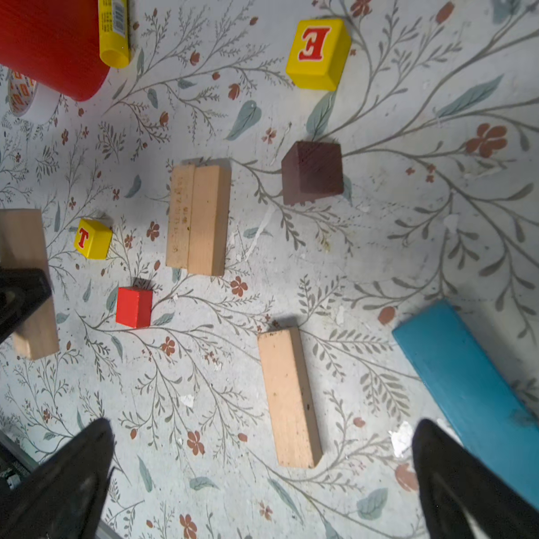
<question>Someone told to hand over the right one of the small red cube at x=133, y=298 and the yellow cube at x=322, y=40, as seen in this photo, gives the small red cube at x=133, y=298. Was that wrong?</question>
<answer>Yes</answer>
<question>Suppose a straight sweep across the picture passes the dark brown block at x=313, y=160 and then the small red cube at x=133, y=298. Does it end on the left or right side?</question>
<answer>Left</answer>
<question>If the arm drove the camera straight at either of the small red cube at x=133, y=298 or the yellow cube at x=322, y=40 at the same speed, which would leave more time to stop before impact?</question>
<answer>The small red cube</answer>
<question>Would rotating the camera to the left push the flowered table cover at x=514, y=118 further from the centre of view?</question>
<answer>Yes</answer>
